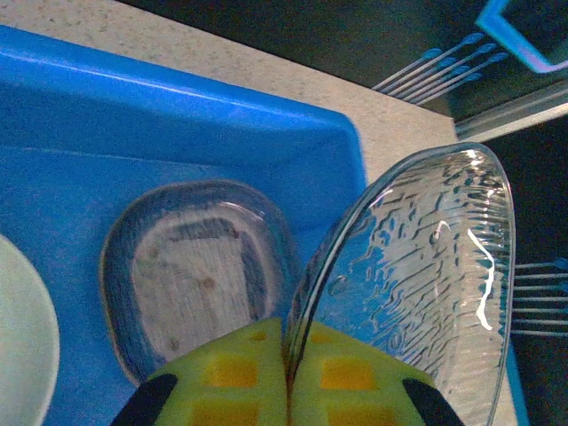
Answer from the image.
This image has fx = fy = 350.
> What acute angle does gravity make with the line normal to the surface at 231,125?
87°.
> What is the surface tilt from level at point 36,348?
18°.
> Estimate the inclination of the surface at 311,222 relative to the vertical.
6°.
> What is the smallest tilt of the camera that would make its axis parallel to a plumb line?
41°.
